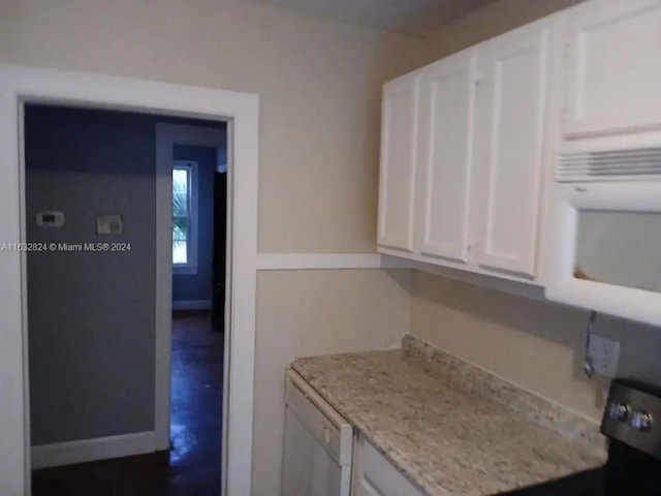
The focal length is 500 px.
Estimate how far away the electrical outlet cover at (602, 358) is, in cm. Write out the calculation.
Opposite edges: (604, 337), (605, 376)
Physical span ≈ 11.7 cm
Span in the image = sqrt((605 - 604)^2 + (376 - 337)^2) = 39 px
Distance from the camera = focal length * physical span / span in the image = 500 * 11.7 / 39 = 150.0 cm
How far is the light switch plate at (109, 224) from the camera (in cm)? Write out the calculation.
Opposite edges: (96, 224), (122, 224)
Physical span ≈ 16.5 cm
Span in the image = 122 - 96 = 26 px
Distance from the camera = focal length * physical span / span in the image = 500 * 16.5 / 26 = 317.3 cm
